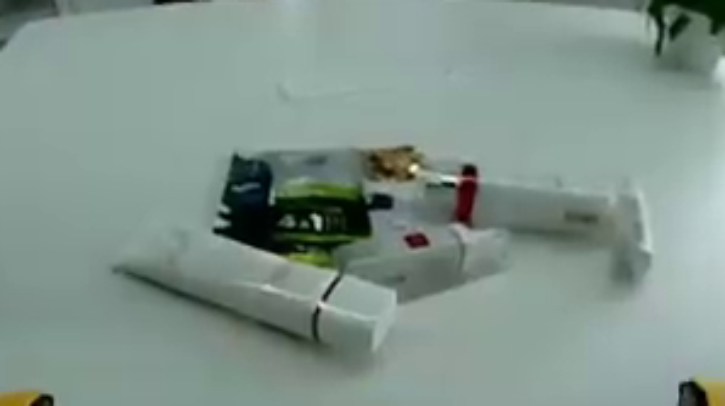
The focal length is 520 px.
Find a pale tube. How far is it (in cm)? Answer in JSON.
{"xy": [319, 305], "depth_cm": 27.2}
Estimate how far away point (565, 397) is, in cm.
25.2
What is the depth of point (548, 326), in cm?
30.1
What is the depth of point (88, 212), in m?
0.37
